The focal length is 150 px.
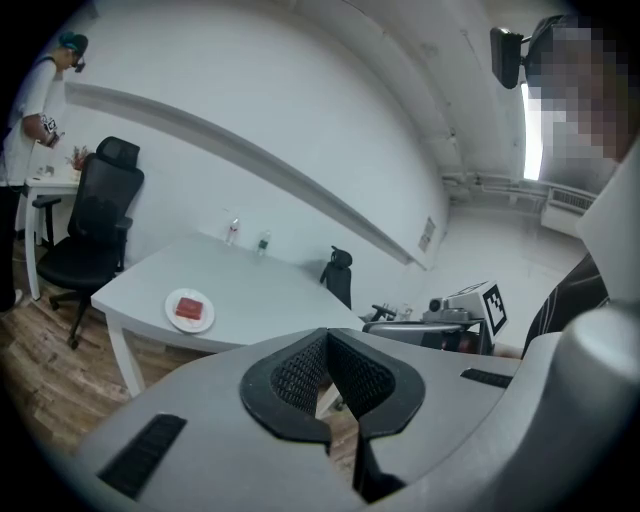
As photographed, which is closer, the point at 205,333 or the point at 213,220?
the point at 205,333

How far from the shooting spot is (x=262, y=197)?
44.43 inches

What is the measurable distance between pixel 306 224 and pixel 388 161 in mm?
1172

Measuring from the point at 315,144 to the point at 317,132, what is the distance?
0.112 meters

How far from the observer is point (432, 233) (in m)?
2.387

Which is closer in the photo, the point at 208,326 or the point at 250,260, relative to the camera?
the point at 208,326

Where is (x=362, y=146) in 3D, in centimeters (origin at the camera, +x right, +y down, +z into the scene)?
(37.4, -105.2, 125.8)

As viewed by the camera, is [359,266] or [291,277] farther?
[359,266]

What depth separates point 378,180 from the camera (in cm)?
146.2

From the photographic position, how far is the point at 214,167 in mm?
886

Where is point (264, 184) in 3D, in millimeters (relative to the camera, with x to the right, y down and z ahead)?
(-475, -567, 1105)

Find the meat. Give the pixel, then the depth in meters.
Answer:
(189,306), 0.298 meters

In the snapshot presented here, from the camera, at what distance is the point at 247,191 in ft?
3.471

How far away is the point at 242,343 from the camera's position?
1.016ft

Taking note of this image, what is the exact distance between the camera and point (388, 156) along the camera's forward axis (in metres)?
1.442

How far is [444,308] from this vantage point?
183mm

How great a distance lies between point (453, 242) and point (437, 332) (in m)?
3.391

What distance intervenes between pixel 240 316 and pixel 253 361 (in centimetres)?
41.6
